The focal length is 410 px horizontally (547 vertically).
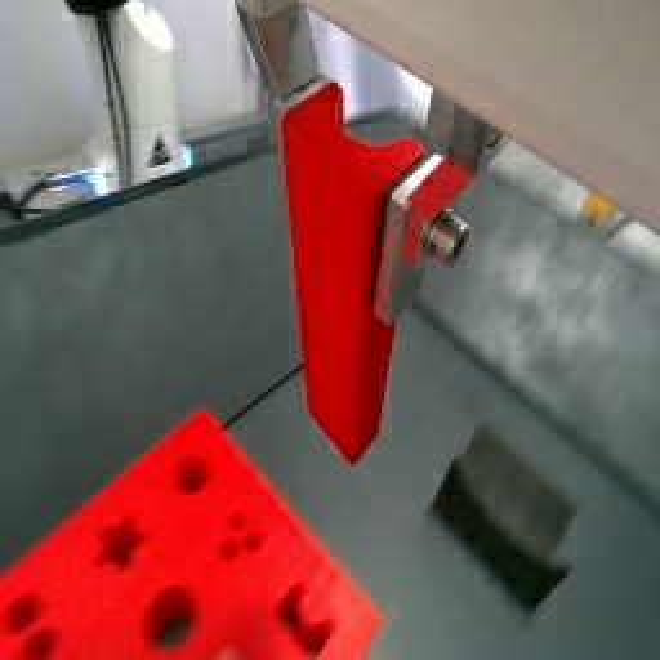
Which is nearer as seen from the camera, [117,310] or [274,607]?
[274,607]

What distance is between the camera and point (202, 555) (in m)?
0.335

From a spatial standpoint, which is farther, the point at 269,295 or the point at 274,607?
the point at 269,295

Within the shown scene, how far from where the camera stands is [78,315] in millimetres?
376

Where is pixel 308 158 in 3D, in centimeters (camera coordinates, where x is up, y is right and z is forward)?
(4.0, -0.4, 12.3)

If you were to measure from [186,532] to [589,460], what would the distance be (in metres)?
0.508

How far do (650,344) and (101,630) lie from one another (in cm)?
66.0

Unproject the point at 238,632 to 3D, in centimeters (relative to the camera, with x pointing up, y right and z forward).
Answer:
(-17.2, -6.4, 30.6)

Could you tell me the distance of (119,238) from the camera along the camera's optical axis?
404 mm

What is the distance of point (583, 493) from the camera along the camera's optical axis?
49.9cm

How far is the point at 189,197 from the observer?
45.2 centimetres

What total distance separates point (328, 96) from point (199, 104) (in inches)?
38.40

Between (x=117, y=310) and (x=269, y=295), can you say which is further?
(x=269, y=295)

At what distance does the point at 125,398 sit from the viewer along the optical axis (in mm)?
399

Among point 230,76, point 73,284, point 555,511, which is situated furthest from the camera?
point 230,76

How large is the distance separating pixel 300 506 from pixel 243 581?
110 mm

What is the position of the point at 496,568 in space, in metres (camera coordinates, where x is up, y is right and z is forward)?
(-0.181, 0.178, 0.409)

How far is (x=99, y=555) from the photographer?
32.2cm

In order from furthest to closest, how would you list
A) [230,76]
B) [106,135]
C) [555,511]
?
[230,76] > [106,135] > [555,511]

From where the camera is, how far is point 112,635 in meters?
0.292

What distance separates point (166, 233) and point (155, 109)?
0.659ft

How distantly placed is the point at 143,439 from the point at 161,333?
83 mm

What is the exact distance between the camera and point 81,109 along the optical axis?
76.8 cm
